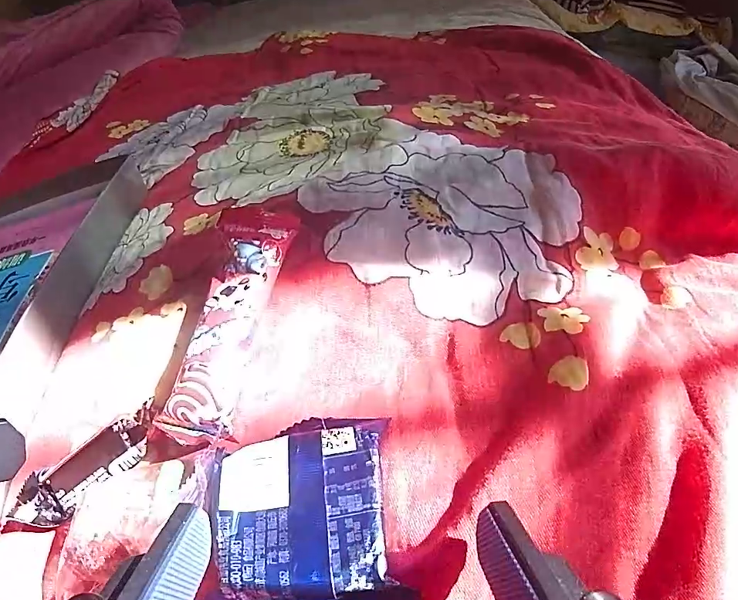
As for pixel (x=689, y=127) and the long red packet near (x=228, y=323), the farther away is pixel (x=689, y=127).
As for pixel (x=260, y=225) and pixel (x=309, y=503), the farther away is pixel (x=260, y=225).
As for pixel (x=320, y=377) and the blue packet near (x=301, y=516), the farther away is pixel (x=320, y=377).
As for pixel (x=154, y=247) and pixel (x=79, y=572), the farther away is pixel (x=154, y=247).
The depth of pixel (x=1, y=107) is 54.7cm.
